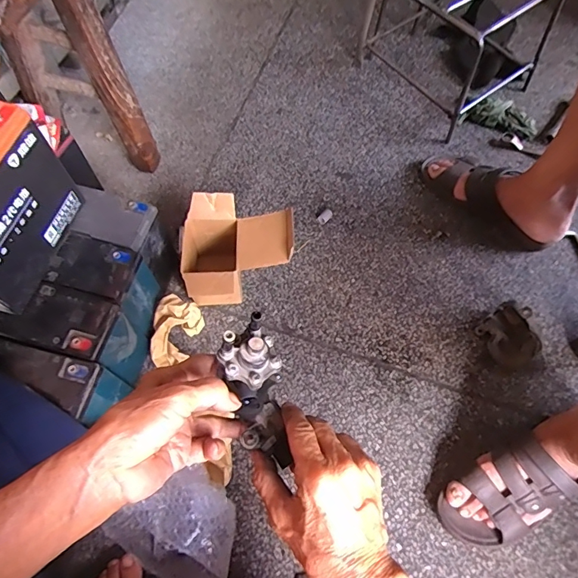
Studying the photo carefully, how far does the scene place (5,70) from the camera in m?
0.787

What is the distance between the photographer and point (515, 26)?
102.9cm

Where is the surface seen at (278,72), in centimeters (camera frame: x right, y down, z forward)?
(-2.4, -48.9, 98.7)

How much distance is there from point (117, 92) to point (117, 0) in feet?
1.698

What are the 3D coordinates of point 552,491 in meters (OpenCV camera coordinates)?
(0.336, 0.258, 0.558)

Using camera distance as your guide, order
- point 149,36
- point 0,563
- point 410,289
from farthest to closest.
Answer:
point 149,36
point 410,289
point 0,563

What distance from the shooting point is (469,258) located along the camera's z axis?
771 mm

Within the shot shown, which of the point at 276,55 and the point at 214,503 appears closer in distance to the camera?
the point at 214,503

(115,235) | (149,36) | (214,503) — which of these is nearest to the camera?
(214,503)

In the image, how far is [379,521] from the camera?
31.1 centimetres

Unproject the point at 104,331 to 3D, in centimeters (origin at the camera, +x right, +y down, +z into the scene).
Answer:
(-23.2, 5.4, 54.9)

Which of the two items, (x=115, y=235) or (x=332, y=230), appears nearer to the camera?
(x=115, y=235)

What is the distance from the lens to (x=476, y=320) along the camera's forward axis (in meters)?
0.722

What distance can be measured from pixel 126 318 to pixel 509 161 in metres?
0.775

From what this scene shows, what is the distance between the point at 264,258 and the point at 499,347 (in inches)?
15.42

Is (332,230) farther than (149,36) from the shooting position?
No

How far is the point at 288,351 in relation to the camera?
0.703 meters

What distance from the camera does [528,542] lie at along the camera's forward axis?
1.935 ft

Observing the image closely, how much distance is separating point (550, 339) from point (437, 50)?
708 millimetres

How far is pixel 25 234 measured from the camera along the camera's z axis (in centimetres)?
52.0

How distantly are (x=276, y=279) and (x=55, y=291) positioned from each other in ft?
1.123

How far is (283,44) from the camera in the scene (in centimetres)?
103.2

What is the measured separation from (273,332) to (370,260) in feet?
0.713
